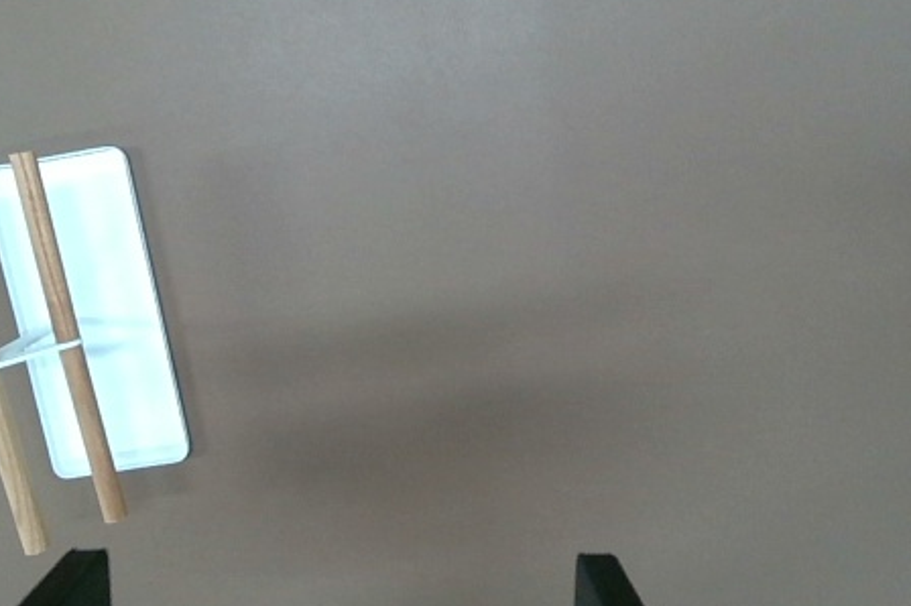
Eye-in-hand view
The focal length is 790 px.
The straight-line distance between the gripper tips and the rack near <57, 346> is 37.7 centimetres.
